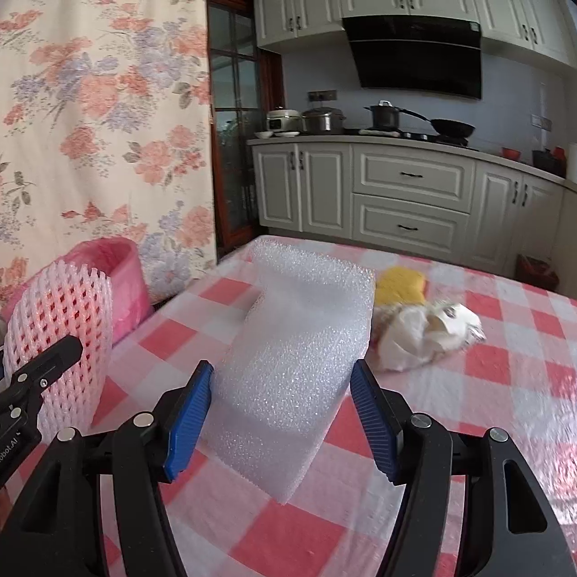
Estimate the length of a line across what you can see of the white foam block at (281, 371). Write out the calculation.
Physical span: about 5.1 cm
Opposite edges: (226, 354), (345, 392)
Span in pixels = sqrt((345 - 226)^2 + (392 - 354)^2) = 125 px
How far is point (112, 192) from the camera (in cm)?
48.6
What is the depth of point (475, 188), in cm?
116.6
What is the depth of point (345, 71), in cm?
157.6
